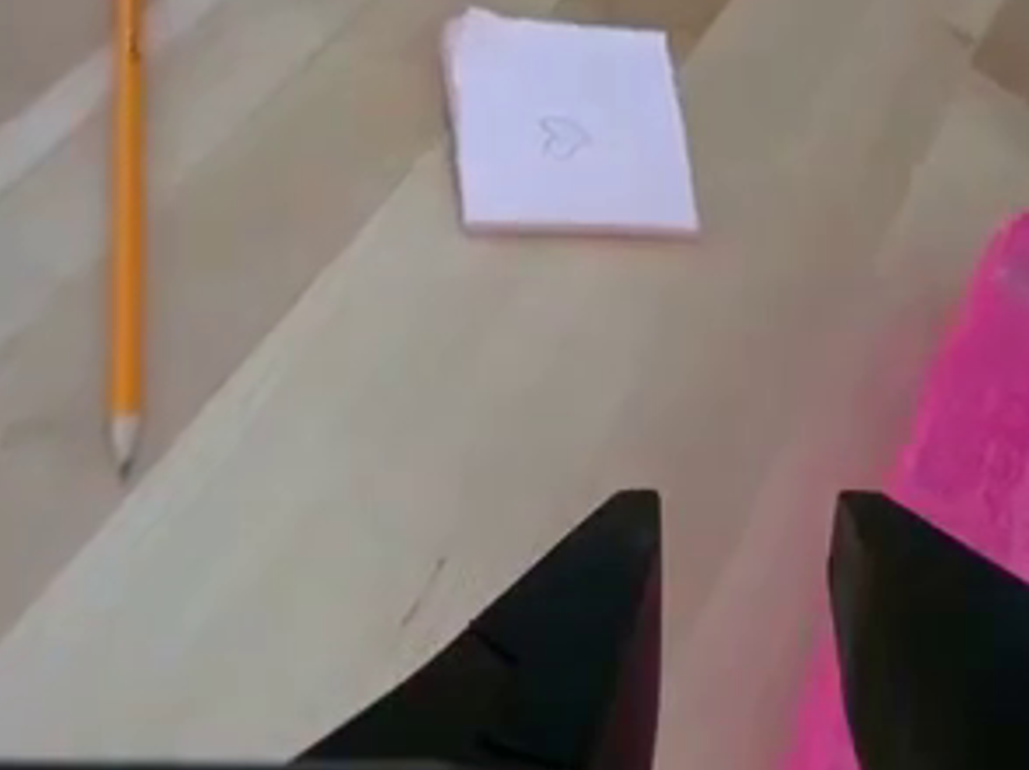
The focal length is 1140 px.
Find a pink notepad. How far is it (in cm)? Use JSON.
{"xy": [565, 85], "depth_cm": 37.0}
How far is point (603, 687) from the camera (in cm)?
7.0
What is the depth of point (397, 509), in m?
0.30
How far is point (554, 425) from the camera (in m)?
0.33
